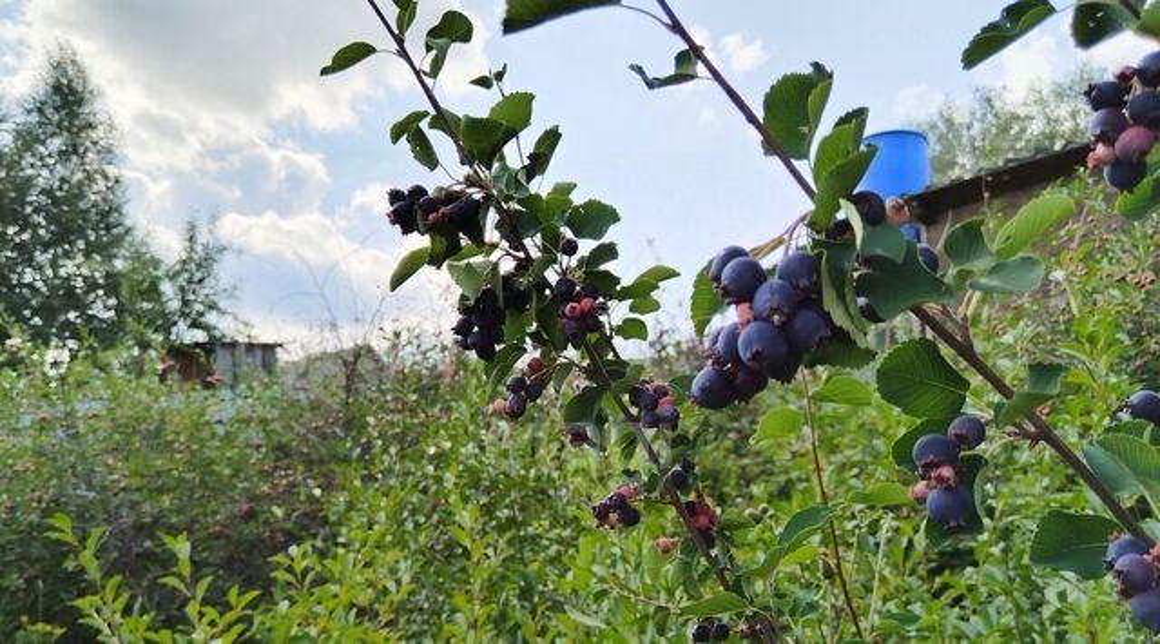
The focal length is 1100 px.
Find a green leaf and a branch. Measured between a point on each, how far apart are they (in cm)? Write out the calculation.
Green leaf: at (901, 283), depth ≈ 24.9 cm
Branch: at (1035, 423), depth ≈ 27.1 cm
Difference in the image plane ≈ 5.2 cm
Depth difference = 27.1 - 24.9 = 2.2 cm
Total distance = √(difference in the image plane² + depth difference²) = √(5.2² + 2.2²) = 5.6 cm
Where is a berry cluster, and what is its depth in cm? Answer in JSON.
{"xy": [762, 325], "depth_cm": 24.5}
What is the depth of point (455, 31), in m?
0.402
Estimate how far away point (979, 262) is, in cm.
25.7
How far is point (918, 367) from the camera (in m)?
0.281
